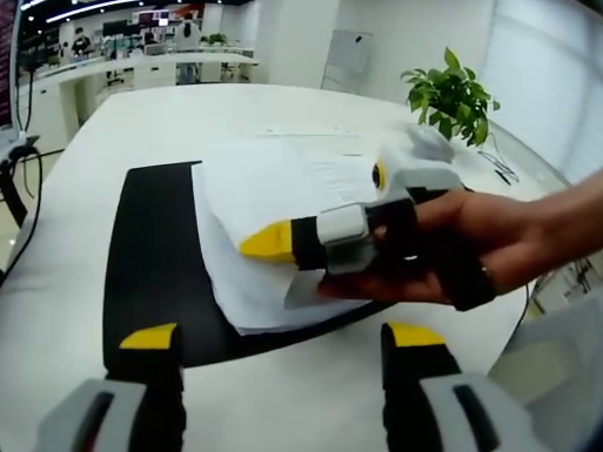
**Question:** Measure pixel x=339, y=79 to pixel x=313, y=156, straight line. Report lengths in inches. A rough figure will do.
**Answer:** About 136 in

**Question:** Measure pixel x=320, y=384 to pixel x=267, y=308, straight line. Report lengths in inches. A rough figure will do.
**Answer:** About 3 in

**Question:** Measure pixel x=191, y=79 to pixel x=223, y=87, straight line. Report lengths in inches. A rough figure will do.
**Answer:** About 155 in

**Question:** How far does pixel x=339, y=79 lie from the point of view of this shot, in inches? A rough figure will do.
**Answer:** About 125 in

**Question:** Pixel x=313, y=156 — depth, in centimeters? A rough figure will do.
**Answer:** About 45 cm

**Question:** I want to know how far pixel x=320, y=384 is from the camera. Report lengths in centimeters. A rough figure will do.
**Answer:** About 17 cm

